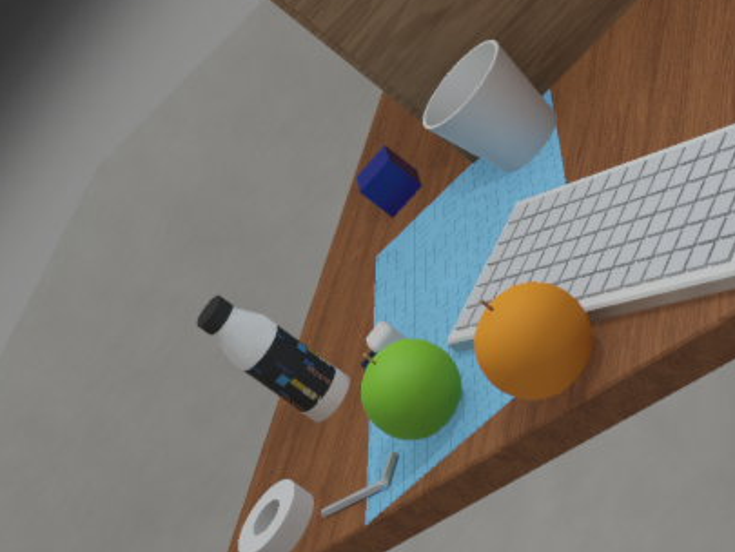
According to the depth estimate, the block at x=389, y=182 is 1.428 metres from the camera.
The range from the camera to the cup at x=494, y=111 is 1.235 metres.
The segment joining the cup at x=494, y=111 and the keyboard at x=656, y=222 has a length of 0.269 metres.
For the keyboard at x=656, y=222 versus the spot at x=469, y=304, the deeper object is the spot at x=469, y=304.
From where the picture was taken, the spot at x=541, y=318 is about 0.959 metres away.
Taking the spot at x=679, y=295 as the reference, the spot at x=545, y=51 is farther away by 0.370 metres.
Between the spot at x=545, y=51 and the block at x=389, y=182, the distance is 0.199 metres.
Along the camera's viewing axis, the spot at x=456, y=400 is 1.081 metres out.
